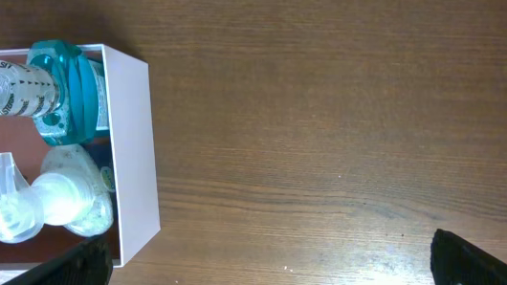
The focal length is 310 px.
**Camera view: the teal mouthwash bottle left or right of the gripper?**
left

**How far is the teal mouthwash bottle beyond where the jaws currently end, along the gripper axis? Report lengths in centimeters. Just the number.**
12.2

